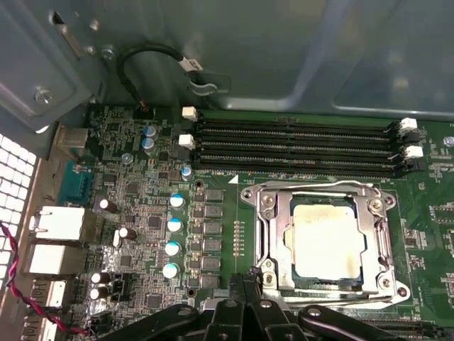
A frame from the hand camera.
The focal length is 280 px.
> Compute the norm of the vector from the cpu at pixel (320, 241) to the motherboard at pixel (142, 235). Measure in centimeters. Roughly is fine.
Best guess: 11 cm.
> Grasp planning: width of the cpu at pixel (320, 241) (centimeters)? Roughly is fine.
About 5 cm across.
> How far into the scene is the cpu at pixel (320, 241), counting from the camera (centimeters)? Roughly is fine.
17 cm from the camera.
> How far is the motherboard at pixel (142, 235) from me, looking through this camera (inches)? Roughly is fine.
It's roughly 7 in from the lens.
